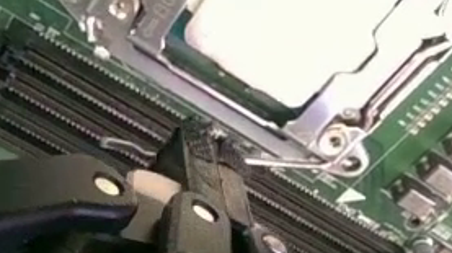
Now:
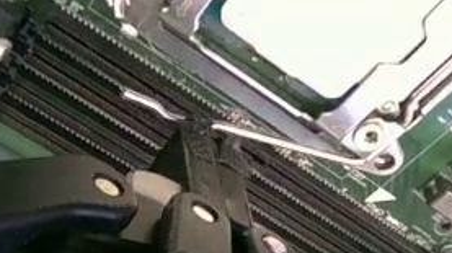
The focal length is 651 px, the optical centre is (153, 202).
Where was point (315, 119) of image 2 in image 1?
[281, 128]
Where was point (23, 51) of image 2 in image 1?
[5, 76]
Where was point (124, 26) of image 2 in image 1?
[98, 49]
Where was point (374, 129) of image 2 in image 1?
[337, 134]
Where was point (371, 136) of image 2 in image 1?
[334, 141]
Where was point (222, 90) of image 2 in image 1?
[194, 103]
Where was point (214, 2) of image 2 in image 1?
[177, 23]
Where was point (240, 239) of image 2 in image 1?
on the gripper
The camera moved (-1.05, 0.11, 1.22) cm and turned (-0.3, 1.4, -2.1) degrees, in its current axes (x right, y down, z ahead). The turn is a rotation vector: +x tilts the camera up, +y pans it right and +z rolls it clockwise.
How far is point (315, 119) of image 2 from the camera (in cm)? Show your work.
Same point in image 1: (281, 128)
Lens distortion: small
Corrected for the turn = (281, 128) rotated by (0.3, -1.4, 2.1) degrees = (267, 129)
Disparity in x = 267 - 315 = -48 px
Pixels from centre = 267 - 153 = 114 px
Depth = (focal length * move right - pixels from centre * move ahead) / disparity = (651 * (-1.05) - 114 * 1.22) / (-48) = (-683.55 - 139.08) / (-48) = -822.63 / (-48) = 17.1 cm
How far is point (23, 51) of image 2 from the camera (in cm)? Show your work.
Same point in image 1: (5, 76)
Lens distortion: small
Corrected for the turn = (5, 76) rotated by (0.3, -1.4, 2.1) degrees = (-7, 66)
Disparity in x = -7 - 23 = -30 px
Pixels from centre = -7 - 153 = -160 px
Depth = (focal length * move right - pixels from centre * move ahead) / disparity = (651 * (-1.05) - (-160) * 1.22) / (-30) = (-683.55 - (-195.2)) / (-30) = -488.35 / (-30) = 16.3 cm
